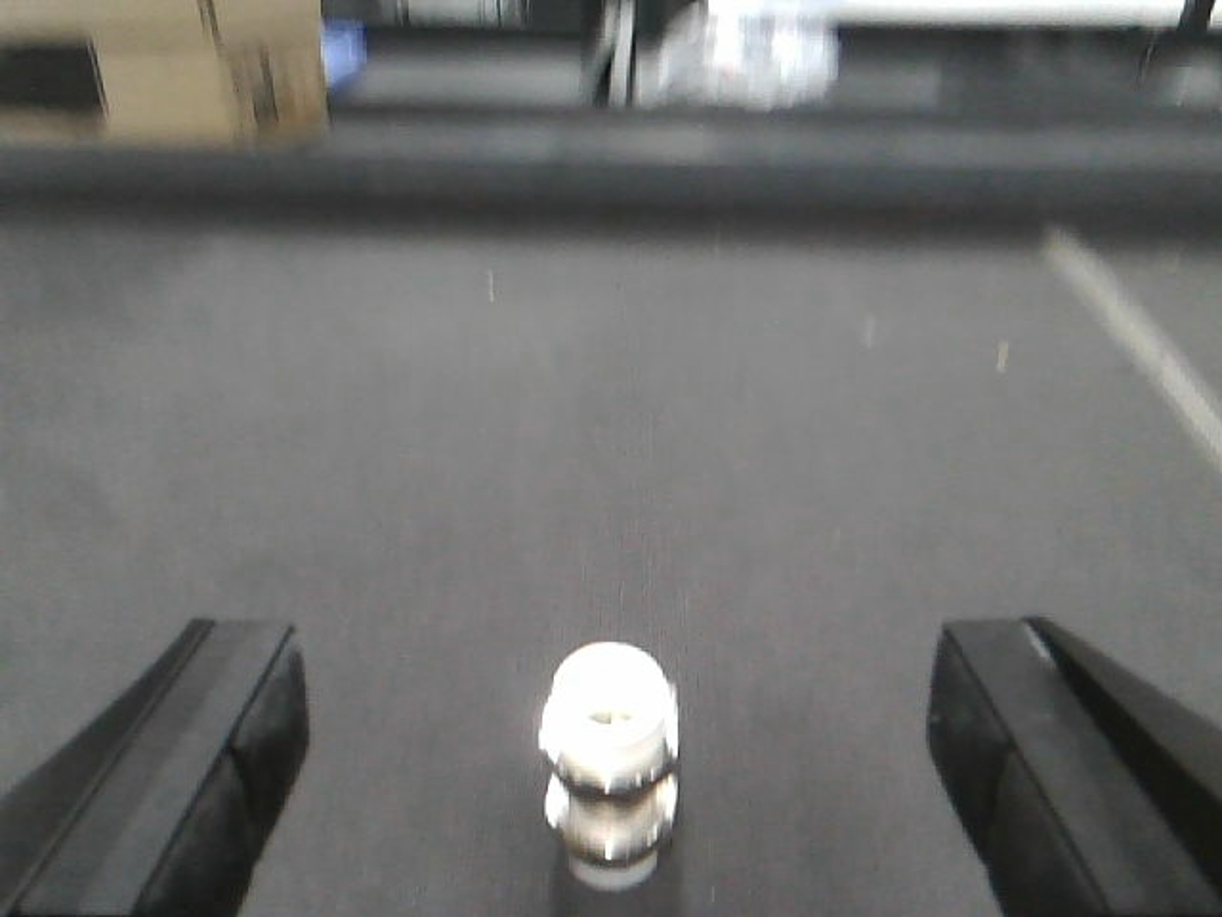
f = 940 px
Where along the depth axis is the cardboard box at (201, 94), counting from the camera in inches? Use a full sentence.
The photo places the cardboard box at (201, 94) at a depth of 33.3 inches.

